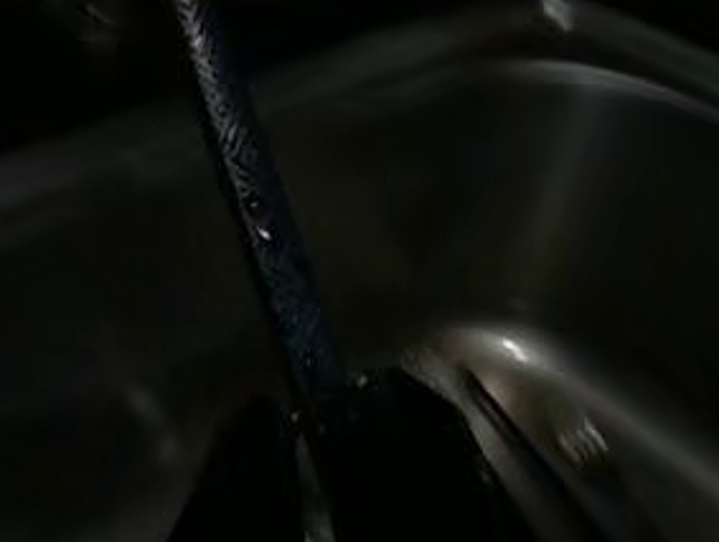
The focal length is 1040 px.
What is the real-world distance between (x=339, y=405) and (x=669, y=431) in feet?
1.622

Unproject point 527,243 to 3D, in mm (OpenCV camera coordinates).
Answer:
(87, -15, 560)

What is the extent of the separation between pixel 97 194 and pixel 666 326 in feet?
1.005

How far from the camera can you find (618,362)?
57.2cm

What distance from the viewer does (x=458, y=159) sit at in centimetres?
51.9

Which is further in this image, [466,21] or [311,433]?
[466,21]

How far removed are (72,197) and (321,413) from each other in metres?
0.317

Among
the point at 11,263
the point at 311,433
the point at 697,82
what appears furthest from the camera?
the point at 697,82

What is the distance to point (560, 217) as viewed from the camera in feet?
1.809

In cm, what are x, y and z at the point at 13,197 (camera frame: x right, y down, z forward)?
(-13.2, -2.8, 38.4)

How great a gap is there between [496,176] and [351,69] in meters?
0.108

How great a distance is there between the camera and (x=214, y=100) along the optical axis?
105mm

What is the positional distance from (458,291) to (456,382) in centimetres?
5.0

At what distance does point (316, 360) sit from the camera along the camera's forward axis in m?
0.105

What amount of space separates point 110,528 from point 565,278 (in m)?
0.269

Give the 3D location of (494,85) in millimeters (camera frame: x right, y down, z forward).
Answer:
(63, -89, 509)

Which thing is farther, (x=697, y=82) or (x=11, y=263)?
(x=697, y=82)

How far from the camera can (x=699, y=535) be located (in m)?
0.528

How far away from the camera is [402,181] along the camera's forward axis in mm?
503

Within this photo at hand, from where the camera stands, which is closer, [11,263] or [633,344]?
[11,263]

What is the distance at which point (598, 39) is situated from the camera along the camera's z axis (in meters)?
0.533

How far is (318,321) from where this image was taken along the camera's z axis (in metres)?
0.107

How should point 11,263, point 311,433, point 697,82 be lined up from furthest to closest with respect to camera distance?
point 697,82, point 11,263, point 311,433
